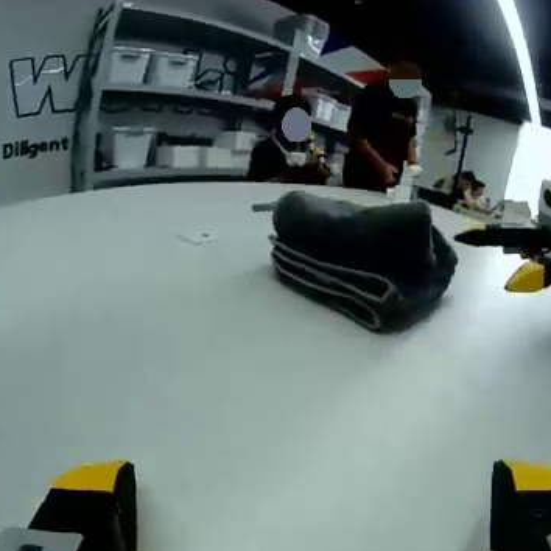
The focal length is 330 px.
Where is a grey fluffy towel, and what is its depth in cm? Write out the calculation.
Location: (379, 263)
Endpoints: (357, 321), (367, 209)
Apparent span = √((367 - 357)² + (321 - 209)²) = 112 px
True span ≈ 10.3 cm
Depth = focal length × true span / apparent span = 330 × 10.3 / 112 = 30.3 cm
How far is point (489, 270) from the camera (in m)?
0.61
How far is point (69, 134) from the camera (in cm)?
158.3
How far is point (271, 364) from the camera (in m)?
0.22
